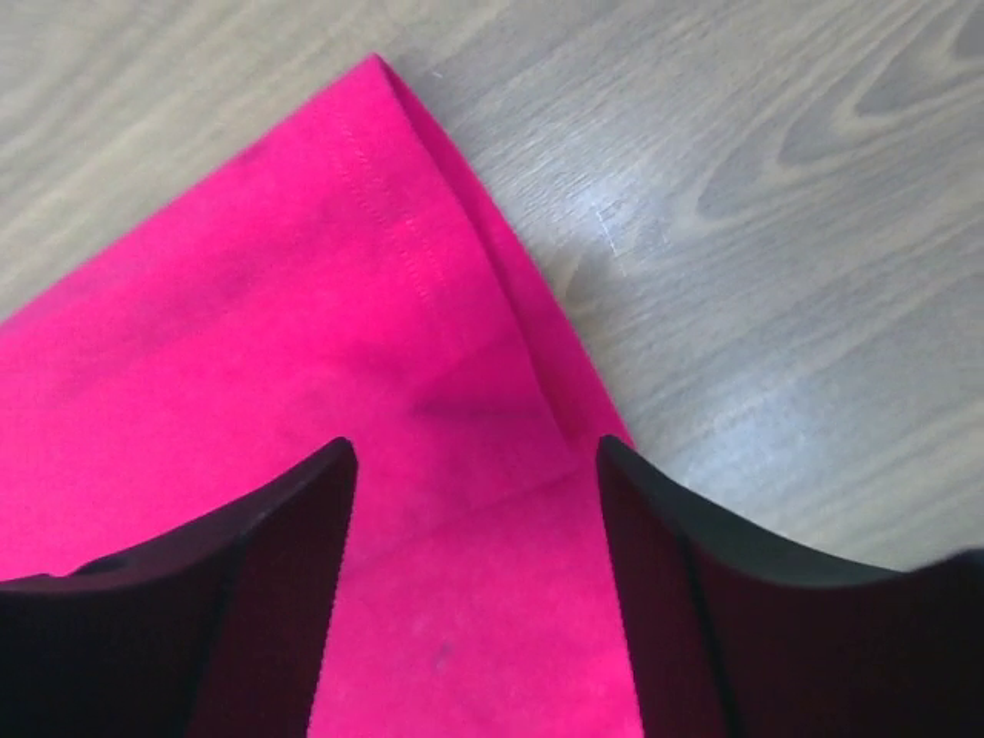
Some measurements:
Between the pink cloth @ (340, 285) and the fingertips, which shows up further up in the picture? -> The pink cloth @ (340, 285) is further up in the picture.
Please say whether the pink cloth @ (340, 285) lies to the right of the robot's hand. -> No.
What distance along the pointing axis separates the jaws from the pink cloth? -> 6.1 centimeters ahead.
